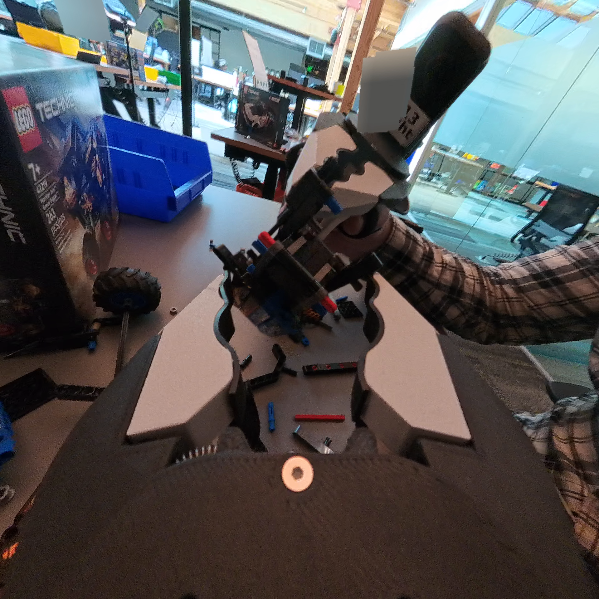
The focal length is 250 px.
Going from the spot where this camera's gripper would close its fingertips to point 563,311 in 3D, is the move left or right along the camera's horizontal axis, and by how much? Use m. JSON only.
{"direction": "right", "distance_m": 0.336}

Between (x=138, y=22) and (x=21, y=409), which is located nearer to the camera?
(x=21, y=409)

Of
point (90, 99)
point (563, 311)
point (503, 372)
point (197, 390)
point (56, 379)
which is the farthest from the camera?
point (503, 372)

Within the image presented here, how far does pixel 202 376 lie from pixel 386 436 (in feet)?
0.18

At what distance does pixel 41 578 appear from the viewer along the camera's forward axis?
4.0 centimetres

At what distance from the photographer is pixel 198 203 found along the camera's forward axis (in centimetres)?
52.6

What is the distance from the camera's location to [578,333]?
0.33 metres

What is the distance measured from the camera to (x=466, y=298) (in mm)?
342

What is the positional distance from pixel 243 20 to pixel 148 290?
6.97m

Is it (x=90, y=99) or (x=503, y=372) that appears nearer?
(x=90, y=99)

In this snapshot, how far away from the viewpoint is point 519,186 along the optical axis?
3.53 m

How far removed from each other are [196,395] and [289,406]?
0.18m

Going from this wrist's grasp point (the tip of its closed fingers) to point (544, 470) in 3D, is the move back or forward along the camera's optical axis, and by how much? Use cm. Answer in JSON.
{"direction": "back", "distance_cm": 9.8}

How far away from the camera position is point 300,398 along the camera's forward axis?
24.0 cm

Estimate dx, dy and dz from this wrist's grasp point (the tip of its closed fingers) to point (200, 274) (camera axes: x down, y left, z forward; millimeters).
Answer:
(-19, 138, 196)

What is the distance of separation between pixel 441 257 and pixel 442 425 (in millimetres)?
324

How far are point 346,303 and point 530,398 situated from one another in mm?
1670

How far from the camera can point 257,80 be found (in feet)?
5.58

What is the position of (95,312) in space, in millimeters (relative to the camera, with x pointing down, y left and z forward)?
(13, 206, 255)

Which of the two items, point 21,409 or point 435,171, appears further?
point 435,171

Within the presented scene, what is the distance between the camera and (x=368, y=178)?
175 millimetres

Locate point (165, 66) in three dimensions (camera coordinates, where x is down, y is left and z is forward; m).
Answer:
(-3.742, 2.151, 4.043)

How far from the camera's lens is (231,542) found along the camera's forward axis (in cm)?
4.1

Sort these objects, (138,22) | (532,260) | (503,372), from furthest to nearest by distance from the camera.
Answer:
(138,22) > (503,372) > (532,260)

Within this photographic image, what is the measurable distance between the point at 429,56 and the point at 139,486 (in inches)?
10.81

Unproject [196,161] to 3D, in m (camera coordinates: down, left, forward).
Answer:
(-0.297, 0.222, 0.540)

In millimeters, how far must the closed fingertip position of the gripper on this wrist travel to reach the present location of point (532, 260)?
382
